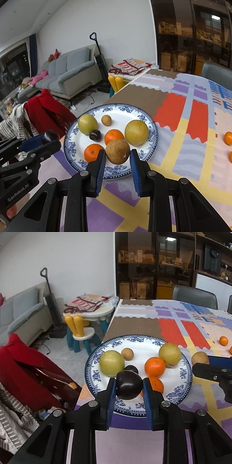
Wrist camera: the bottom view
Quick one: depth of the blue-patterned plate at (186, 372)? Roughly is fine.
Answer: about 21 centimetres
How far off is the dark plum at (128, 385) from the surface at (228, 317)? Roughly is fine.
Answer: about 80 centimetres
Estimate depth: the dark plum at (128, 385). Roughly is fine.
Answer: about 11 centimetres
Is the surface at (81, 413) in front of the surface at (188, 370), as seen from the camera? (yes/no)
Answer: yes
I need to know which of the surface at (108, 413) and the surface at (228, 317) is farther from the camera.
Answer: the surface at (228, 317)
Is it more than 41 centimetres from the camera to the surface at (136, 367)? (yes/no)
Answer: no
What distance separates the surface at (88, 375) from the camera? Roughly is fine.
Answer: about 22 centimetres
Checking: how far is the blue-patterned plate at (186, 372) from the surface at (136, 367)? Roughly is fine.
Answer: about 10 centimetres
